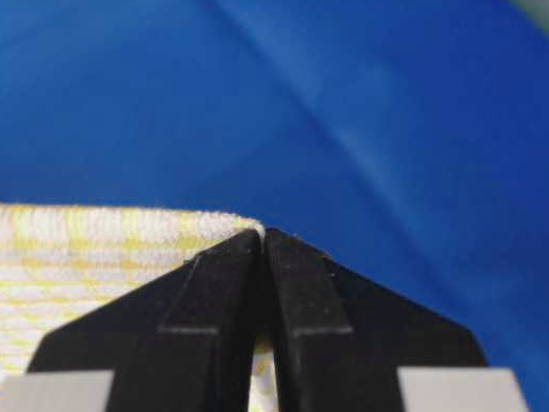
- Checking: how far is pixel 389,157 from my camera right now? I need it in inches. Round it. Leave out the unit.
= 13
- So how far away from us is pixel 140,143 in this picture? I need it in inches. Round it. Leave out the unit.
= 14
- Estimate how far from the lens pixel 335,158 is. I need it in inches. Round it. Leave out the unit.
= 13
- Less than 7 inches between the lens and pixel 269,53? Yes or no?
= No
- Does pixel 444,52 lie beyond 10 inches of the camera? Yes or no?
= Yes
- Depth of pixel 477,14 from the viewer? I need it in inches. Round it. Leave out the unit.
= 15
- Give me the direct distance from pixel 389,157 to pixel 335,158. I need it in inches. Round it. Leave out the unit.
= 1
